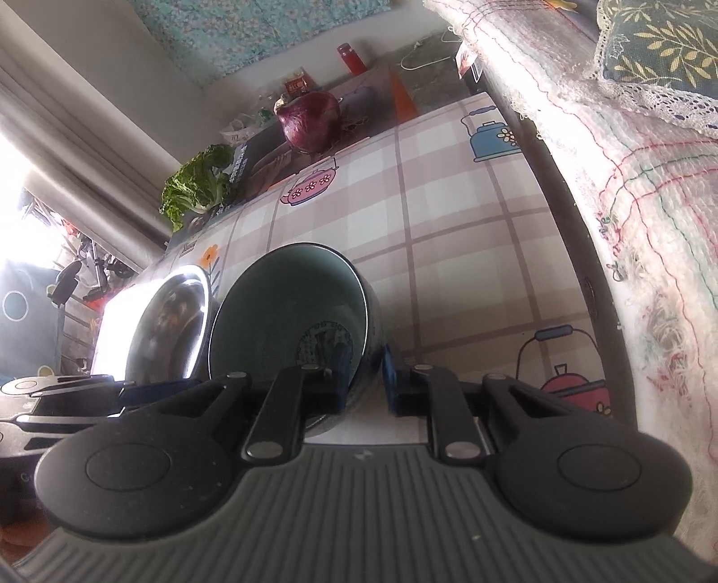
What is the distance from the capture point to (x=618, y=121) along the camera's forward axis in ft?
0.41

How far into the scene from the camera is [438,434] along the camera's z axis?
0.202 ft

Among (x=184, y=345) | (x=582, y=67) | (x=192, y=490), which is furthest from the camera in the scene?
(x=184, y=345)

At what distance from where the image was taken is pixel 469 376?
0.561ft

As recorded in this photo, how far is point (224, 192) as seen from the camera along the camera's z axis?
549mm

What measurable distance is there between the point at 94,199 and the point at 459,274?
1.74 metres

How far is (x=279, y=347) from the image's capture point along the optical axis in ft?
0.65

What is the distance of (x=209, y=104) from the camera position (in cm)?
173.2

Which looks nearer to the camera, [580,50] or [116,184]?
[580,50]

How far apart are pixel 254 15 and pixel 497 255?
6.145 feet

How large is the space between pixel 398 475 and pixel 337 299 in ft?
0.47

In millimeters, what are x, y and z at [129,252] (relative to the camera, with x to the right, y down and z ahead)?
(-1208, -104, 1429)

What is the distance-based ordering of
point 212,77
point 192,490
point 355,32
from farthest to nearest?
point 212,77, point 355,32, point 192,490

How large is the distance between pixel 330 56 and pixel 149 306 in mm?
1769

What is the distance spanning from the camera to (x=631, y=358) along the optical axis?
12.1 cm

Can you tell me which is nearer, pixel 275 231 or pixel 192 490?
pixel 192 490

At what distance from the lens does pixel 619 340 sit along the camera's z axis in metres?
0.14

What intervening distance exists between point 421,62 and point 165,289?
150.9 cm

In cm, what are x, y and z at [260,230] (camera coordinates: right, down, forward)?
(-11.2, -4.6, 35.2)

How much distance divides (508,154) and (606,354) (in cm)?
16.6

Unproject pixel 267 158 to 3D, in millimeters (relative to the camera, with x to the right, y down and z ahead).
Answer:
(-176, -209, 572)

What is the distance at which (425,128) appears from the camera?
29.9 cm

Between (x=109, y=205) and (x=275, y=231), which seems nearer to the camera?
(x=275, y=231)
